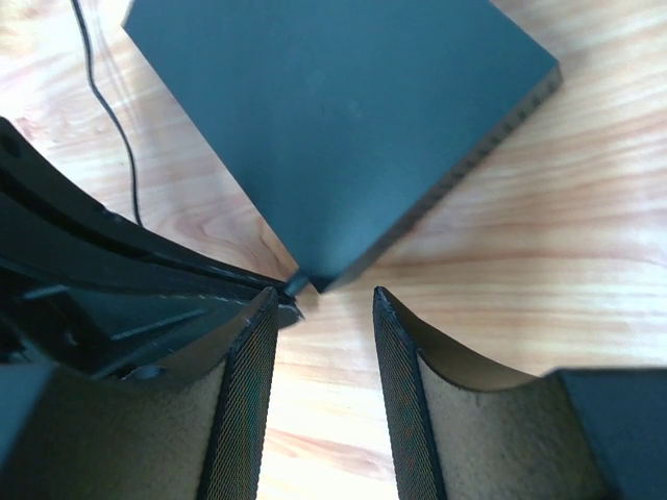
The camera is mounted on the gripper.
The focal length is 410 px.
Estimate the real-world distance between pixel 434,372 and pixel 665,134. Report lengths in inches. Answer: roughly 3.8 in
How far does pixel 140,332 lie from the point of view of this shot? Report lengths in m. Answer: roughly 0.143 m
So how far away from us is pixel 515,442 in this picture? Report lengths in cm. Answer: roughly 4.6 cm
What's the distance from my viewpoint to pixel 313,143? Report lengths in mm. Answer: roughly 137 mm
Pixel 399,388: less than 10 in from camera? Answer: yes
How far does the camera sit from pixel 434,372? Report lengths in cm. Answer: roughly 7.6 cm
